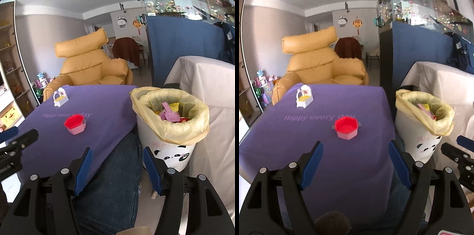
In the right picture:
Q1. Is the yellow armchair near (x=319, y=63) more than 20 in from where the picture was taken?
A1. yes

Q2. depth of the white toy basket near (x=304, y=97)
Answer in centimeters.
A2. 46.0 cm

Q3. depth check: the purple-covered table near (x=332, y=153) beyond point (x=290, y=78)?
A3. no

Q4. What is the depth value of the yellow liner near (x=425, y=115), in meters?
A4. 0.288 m

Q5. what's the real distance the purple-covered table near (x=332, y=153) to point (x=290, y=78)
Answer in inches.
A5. 29.4 in

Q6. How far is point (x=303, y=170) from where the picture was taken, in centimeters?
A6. 6.7 cm

